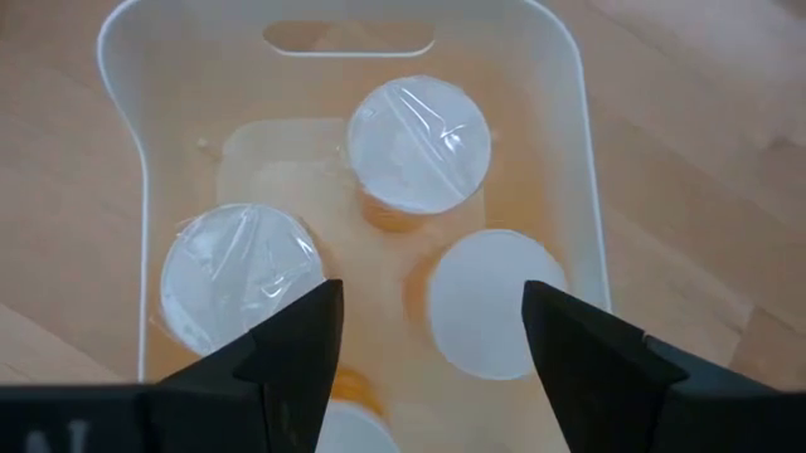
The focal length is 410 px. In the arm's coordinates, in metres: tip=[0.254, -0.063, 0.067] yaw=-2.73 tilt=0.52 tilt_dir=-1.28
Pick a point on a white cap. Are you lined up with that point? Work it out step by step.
White cap: at (418, 134)
Spot straight below the gripper: (434, 296)
Gap right in the picture ≈ -0.004 m
Gap up in the picture ≈ 0.051 m
Picture right, in the arm's axes = (cos(yaw), sin(yaw)) = (cos(-2.73), sin(-2.73)) = (-0.916, -0.400)
Picture up, in the arm's axes = (-sin(yaw), cos(yaw)) = (0.400, -0.916)
Move = gap right * picture right + gap up * picture up = -0.004 * (-0.916, -0.400) + 0.051 * (0.400, -0.916) = (0.024, -0.045) m
Goal = tip + move = (0.254, -0.063) + (0.024, -0.045) = (0.278, -0.108) m
Distance to move = sqrt(0.024^2 + (-0.045)^2) = 0.051 m
Lined up (within 0.02 m)? 0.051 >= 0.02, so no
